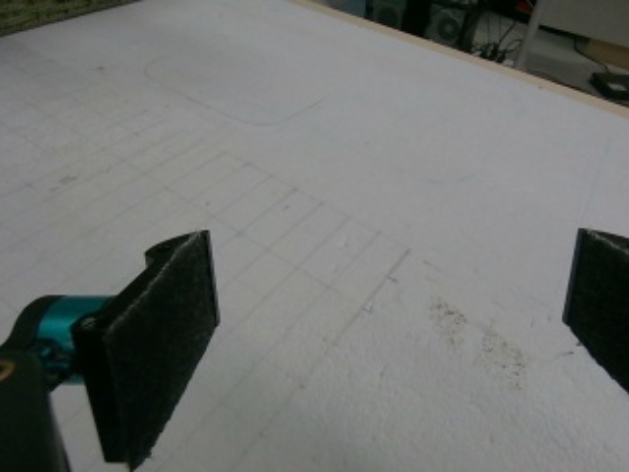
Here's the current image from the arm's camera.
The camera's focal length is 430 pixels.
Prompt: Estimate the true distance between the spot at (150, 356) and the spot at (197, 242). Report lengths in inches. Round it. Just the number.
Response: 1

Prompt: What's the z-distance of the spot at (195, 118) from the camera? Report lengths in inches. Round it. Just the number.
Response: 12

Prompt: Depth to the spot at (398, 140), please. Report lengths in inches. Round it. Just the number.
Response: 12

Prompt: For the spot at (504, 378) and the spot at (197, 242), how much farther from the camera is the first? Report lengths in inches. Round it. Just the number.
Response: 3

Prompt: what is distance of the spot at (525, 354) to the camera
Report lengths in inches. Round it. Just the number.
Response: 7

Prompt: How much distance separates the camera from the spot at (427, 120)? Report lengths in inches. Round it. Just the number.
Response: 13

